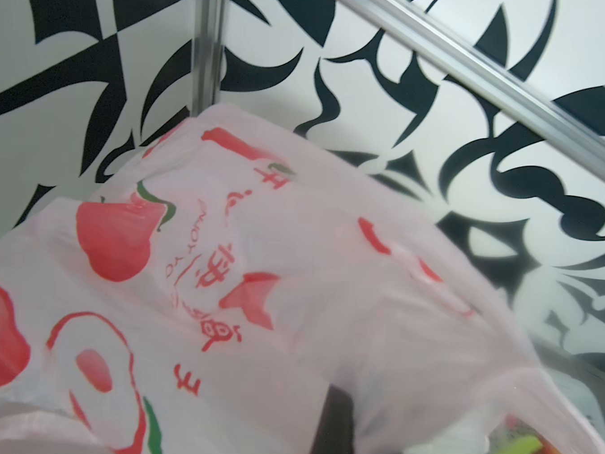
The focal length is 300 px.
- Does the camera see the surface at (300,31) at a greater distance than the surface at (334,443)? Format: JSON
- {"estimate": true}
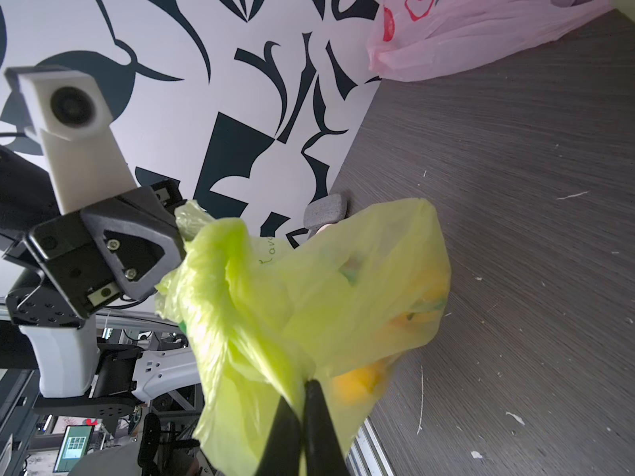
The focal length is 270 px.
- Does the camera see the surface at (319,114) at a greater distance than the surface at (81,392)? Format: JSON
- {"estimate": true}
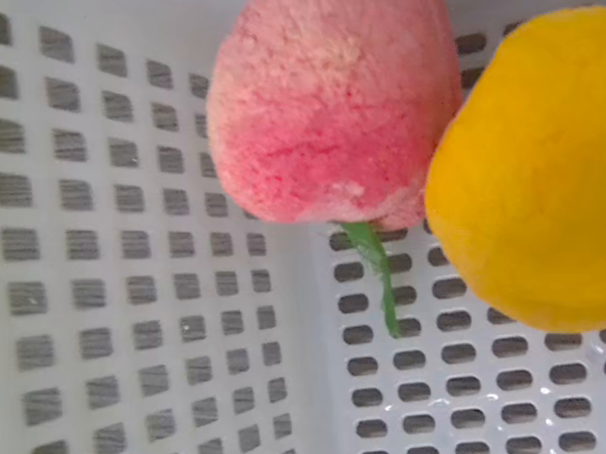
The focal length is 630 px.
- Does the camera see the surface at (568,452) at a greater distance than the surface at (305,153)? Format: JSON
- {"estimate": true}
